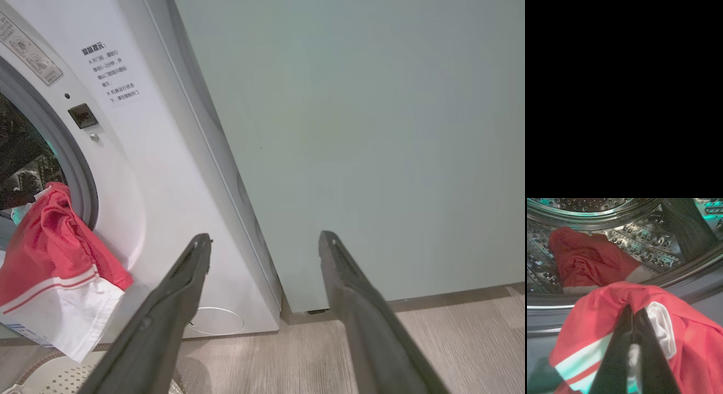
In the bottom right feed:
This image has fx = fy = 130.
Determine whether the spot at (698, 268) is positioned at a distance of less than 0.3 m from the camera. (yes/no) yes
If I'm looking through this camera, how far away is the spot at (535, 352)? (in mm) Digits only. 130
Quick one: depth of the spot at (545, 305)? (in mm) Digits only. 162
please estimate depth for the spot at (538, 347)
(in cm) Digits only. 13.4
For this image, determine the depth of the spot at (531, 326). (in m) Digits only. 0.142
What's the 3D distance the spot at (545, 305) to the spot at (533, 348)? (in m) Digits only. 0.048
